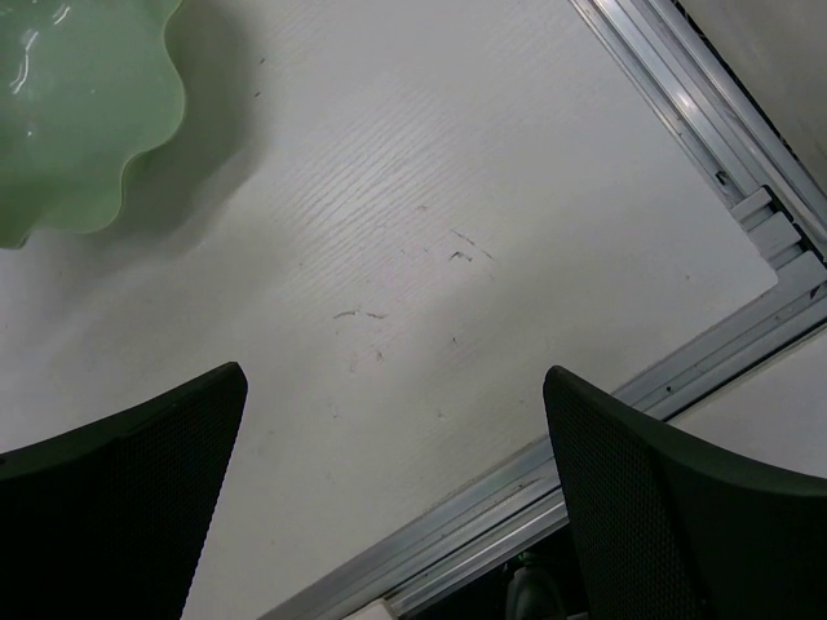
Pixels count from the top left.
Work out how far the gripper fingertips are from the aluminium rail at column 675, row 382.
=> Right now, the aluminium rail at column 675, row 382 is 9.6 in from the gripper tips.
